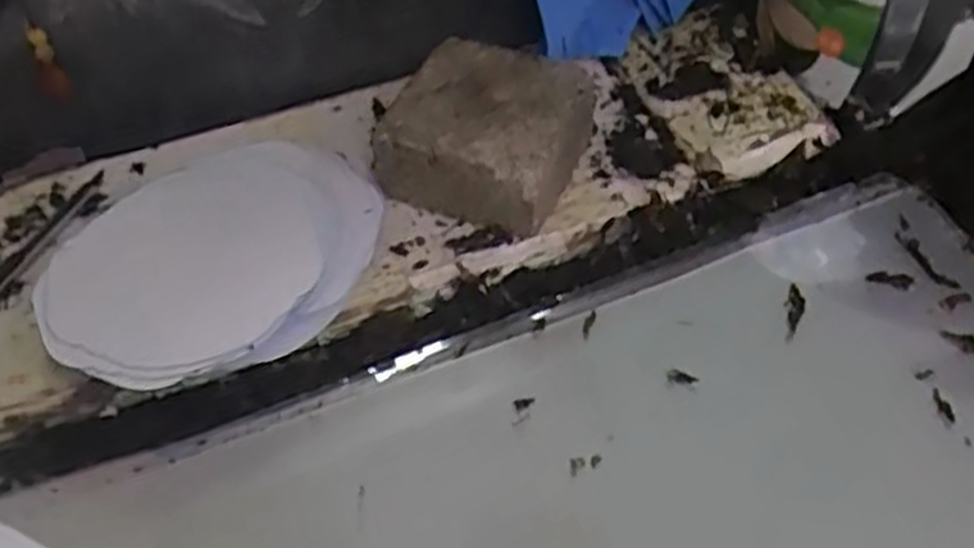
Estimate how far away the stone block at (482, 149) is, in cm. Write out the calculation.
Edges: (388, 108), (578, 165)
Physical span ~ 11.6 cm
Span in pixels = sqrt((578 - 388)**2 + (165 - 108)**2) = 198 px
Focal length ~ 940 px
Depth = focal length * physical span / span in pixels = 940 * 11.6 / 198 = 55.1 cm
